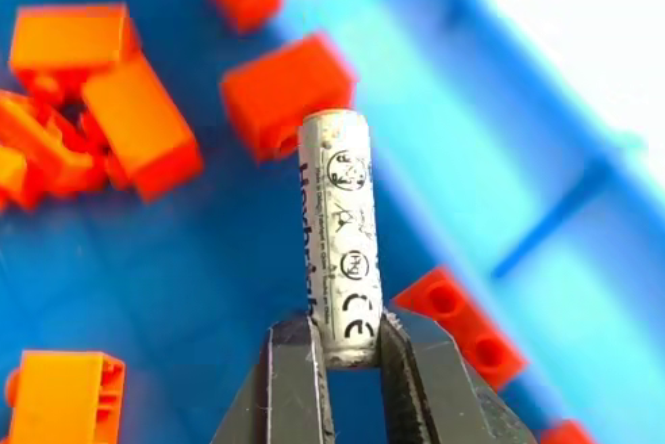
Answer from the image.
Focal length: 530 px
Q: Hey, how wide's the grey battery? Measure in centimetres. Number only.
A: 1.3
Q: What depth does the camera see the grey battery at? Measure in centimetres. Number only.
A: 9.6
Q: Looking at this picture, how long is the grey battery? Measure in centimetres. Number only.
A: 4.8
